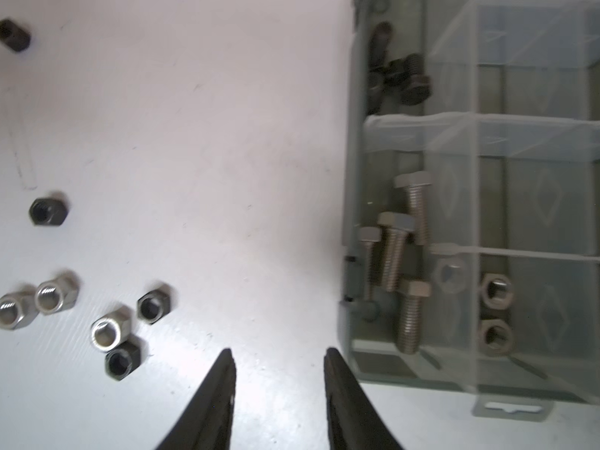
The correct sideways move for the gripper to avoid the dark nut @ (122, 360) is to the right.
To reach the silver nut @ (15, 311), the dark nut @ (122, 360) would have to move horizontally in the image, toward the left.
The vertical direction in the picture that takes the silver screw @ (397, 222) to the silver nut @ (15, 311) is down.
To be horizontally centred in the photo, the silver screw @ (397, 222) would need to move left.
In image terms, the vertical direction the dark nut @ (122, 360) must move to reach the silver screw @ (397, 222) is up.
